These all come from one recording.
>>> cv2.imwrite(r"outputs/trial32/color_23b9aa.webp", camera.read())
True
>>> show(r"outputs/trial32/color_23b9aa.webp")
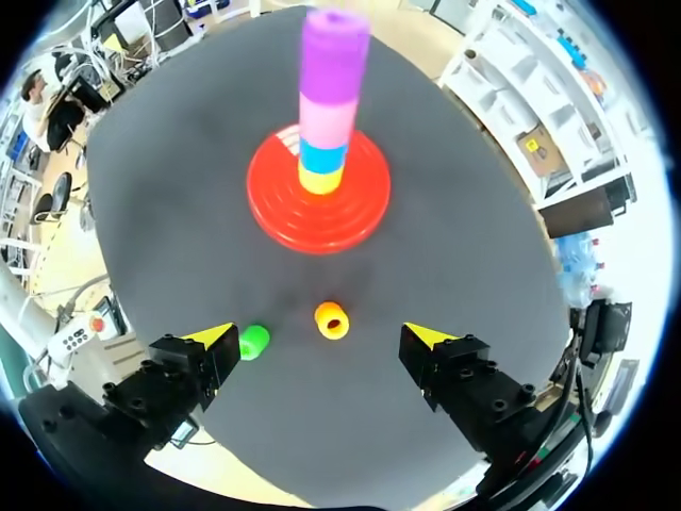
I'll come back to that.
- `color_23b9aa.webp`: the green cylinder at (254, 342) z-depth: 196 millimetres
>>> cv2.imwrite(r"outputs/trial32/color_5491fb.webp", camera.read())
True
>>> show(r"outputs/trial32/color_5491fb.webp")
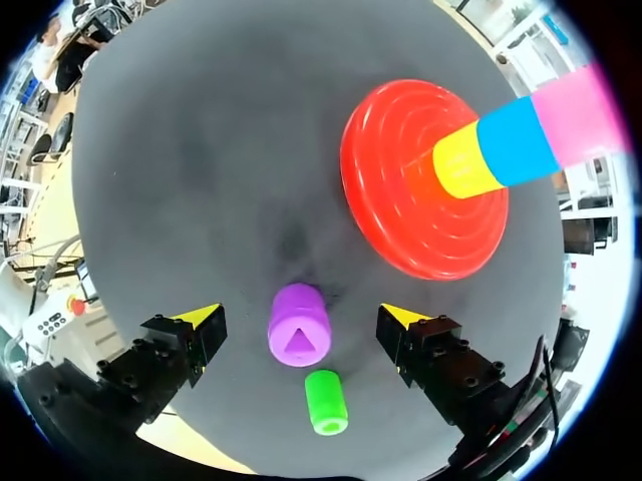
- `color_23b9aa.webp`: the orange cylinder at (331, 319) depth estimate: 207 millimetres
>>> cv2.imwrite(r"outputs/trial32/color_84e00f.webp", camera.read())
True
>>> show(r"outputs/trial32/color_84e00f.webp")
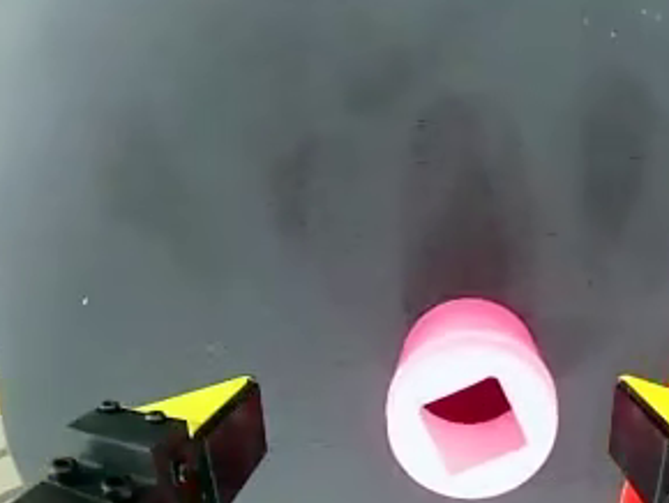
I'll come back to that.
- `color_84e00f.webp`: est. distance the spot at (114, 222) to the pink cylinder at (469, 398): 140 millimetres
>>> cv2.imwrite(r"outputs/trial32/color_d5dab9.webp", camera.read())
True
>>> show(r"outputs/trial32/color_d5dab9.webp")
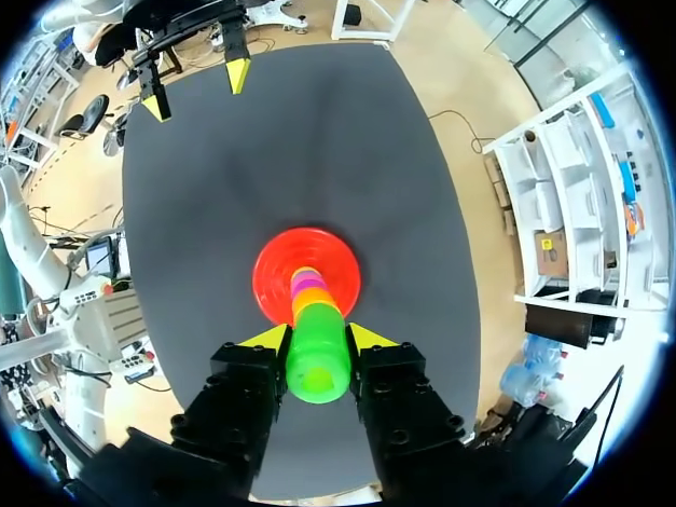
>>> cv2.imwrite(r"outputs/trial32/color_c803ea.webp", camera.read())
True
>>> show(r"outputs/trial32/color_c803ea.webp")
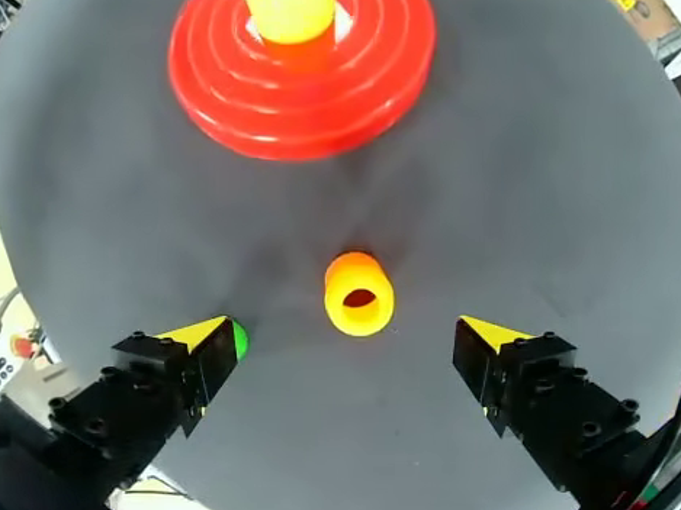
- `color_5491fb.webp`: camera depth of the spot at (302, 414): 141 millimetres
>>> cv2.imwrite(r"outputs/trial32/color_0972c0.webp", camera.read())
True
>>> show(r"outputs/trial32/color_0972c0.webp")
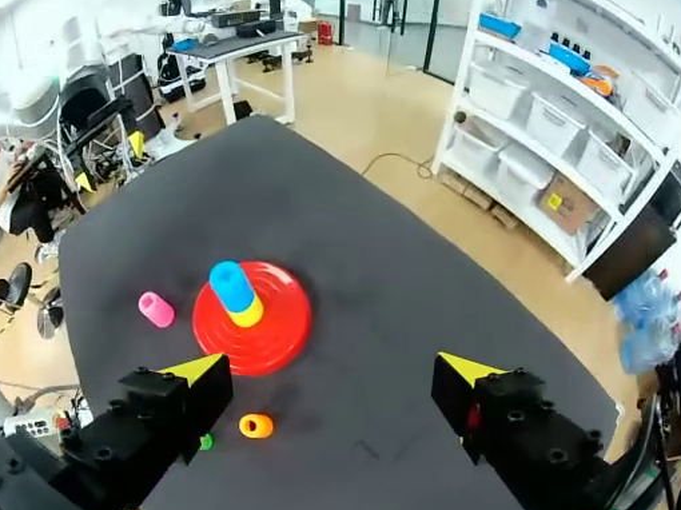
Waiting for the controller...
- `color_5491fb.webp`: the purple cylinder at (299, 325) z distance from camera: 88 millimetres
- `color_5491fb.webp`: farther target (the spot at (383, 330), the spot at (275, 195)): the spot at (275, 195)
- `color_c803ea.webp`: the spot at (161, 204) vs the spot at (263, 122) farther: the spot at (161, 204)
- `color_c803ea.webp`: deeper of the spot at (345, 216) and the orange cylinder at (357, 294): the spot at (345, 216)
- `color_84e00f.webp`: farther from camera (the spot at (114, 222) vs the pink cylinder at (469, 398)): the spot at (114, 222)
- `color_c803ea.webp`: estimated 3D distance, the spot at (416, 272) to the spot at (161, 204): 158 millimetres
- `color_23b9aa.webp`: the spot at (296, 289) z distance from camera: 246 millimetres
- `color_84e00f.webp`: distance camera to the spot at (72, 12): 183 millimetres
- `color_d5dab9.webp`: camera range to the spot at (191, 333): 334 millimetres
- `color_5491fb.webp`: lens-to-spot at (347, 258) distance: 143 millimetres
